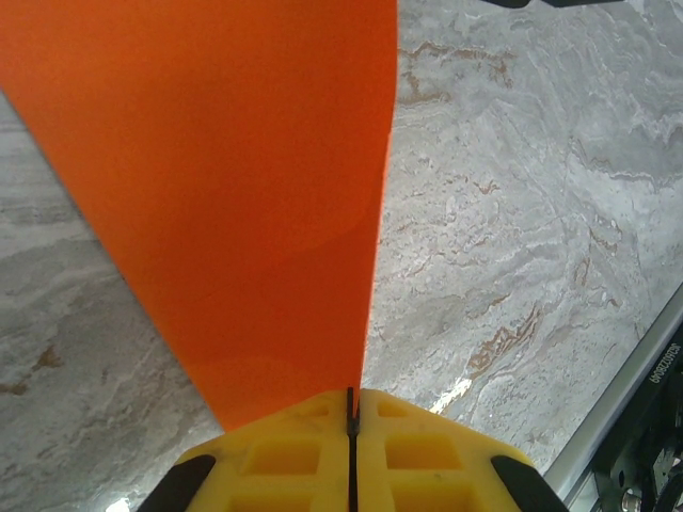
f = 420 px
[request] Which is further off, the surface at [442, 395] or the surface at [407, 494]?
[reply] From the camera's viewpoint, the farther of the surface at [442, 395] and the surface at [407, 494] is the surface at [442, 395].
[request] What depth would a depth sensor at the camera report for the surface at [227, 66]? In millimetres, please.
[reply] The camera sees the surface at [227, 66] at a depth of 105 millimeters.
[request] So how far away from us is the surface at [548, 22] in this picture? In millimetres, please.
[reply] The depth of the surface at [548, 22] is 184 millimeters.
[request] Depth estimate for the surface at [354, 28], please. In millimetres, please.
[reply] Relative to the camera, the surface at [354, 28] sits at a depth of 126 millimeters.
